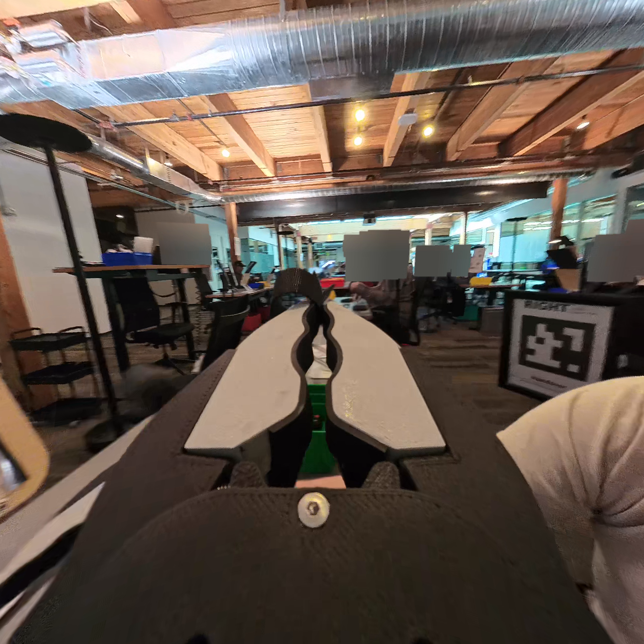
How far off is pixel [280, 307] from pixel [386, 464]? Answer in centimetres. No need to be exact. Format: JSON

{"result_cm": 9}

Give me the range from the camera to pixel [386, 464]. Answer in centimetres. No need to be exact. Format: JSON

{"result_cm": 6}

Estimate how far from the lens pixel [200, 459] is. Answer in centimetres. No need to be exact. Format: JSON

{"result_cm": 6}

